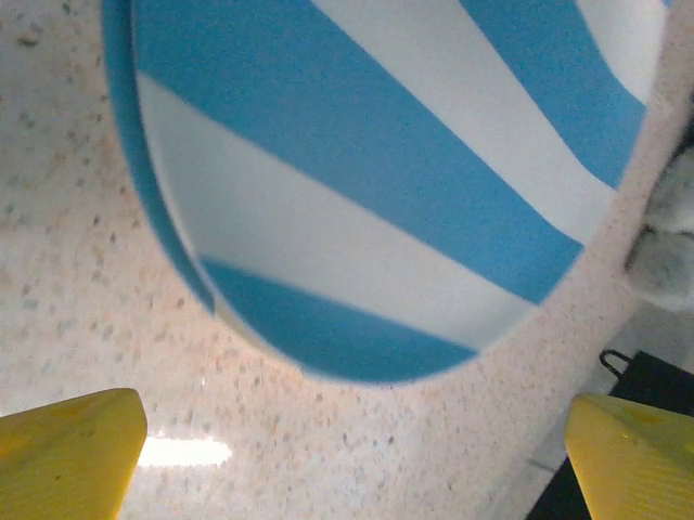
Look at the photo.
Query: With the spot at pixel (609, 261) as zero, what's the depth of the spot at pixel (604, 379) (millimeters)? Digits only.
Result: 79
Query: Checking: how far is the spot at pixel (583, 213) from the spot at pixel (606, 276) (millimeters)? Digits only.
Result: 158
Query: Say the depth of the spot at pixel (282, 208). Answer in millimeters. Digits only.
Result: 120
